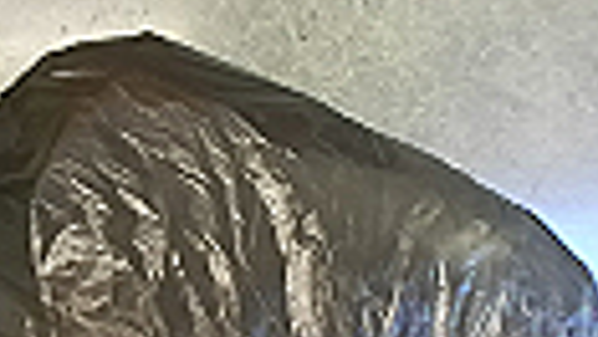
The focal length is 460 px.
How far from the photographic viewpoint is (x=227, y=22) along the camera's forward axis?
0.387 metres

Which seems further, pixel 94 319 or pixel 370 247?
pixel 370 247

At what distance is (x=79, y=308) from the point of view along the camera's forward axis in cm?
15.5

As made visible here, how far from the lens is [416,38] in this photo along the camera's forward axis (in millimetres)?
475

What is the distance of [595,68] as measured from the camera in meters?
0.600

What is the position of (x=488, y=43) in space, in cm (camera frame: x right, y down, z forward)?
(20.2, -13.5, 52.0)

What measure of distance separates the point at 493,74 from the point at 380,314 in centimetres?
40.7

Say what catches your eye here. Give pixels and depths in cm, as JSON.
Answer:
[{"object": "black trash bag", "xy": [253, 227], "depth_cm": 18.1}]

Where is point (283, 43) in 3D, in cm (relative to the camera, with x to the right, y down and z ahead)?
(-1.4, -11.0, 40.9)

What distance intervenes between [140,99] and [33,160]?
0.049 metres

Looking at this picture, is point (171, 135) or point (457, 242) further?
point (457, 242)

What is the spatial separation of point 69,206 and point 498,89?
478 millimetres

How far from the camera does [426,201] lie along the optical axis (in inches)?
9.18

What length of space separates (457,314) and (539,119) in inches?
16.17

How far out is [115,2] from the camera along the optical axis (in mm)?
349

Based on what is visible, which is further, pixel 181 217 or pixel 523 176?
pixel 523 176

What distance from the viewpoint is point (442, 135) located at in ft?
1.586

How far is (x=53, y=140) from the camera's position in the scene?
170 millimetres
